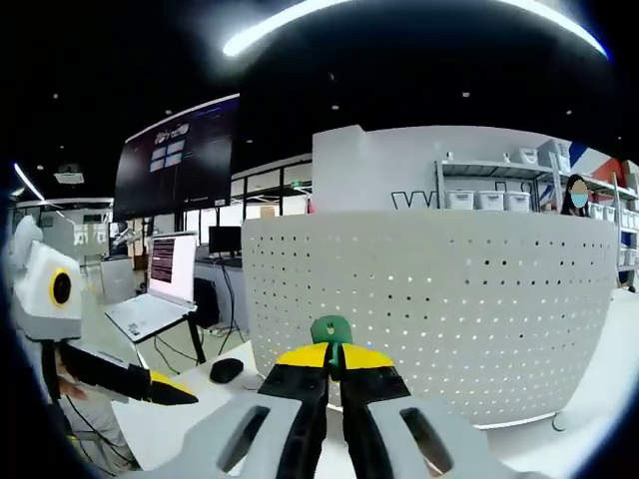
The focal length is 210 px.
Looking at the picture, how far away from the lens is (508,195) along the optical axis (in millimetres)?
1580

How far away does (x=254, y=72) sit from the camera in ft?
5.125

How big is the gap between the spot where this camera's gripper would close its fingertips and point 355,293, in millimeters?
171

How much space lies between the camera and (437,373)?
0.242m

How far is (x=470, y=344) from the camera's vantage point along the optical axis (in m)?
0.221

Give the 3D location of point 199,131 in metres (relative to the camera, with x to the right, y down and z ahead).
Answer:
(-0.397, -0.341, 0.469)

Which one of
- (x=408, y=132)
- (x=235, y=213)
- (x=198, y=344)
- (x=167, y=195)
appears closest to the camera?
(x=167, y=195)

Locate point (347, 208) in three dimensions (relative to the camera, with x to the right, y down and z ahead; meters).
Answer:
(0.208, -0.497, 2.786)

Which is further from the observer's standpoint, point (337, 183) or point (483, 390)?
point (337, 183)

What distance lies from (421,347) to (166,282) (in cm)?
79.1

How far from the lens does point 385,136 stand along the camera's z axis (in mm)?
2592

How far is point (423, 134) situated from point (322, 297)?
9.451ft

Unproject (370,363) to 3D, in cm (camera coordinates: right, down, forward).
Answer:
(1.7, 5.1, 8.0)

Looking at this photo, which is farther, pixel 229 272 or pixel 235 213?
pixel 235 213

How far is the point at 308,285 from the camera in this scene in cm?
33.3

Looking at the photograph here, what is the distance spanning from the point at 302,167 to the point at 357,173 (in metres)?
1.572

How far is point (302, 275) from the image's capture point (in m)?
0.337

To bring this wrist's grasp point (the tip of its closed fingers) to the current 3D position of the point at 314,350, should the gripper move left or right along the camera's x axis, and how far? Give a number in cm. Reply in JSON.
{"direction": "left", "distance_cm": 2.0}

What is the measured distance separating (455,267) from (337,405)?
0.332m

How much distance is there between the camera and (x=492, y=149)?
198.9 centimetres

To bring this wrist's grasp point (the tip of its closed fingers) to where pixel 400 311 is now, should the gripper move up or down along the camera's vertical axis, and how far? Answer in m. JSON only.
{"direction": "down", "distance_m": 0.035}

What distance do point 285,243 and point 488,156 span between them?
2.959 meters

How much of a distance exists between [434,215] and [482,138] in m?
2.953

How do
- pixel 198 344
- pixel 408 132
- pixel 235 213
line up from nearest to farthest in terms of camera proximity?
pixel 198 344 < pixel 408 132 < pixel 235 213

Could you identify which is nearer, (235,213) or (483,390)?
(483,390)

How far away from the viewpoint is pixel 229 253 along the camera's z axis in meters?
2.835

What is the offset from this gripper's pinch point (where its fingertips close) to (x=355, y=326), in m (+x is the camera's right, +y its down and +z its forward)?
(0.024, 0.067, 0.171)
